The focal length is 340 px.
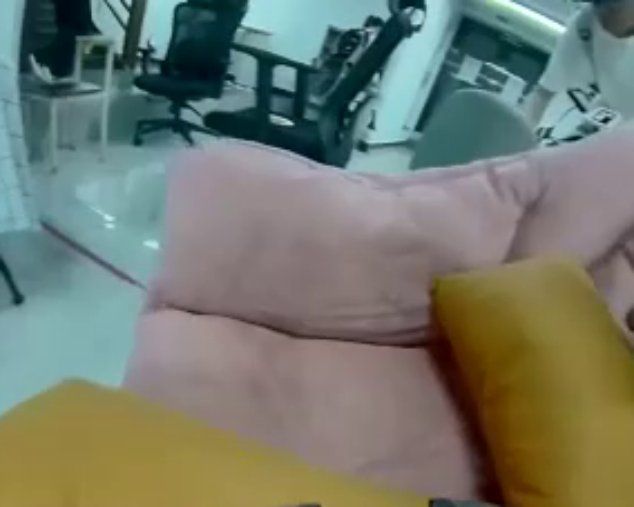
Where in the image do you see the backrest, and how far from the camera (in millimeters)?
(318,249), 324 millimeters

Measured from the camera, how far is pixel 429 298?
0.36 m

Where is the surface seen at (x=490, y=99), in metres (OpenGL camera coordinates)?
(0.361, 0.357, -0.682)

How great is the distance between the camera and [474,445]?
0.969ft

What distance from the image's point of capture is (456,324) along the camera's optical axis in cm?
31.1

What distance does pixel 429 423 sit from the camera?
0.31m

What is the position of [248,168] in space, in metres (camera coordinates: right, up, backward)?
(-0.062, 0.078, -0.318)

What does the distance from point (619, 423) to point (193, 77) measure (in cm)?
276.5

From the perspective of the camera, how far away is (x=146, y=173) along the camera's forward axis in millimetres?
1840

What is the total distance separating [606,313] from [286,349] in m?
0.32

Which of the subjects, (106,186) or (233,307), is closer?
(233,307)

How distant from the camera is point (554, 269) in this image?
0.948ft

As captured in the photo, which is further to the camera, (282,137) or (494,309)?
(282,137)

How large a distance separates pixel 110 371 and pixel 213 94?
6.720ft

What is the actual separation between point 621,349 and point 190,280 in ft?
1.31

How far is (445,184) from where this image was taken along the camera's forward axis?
1.299 feet

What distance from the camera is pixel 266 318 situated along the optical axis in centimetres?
32.6

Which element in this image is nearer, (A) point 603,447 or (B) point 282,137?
(A) point 603,447
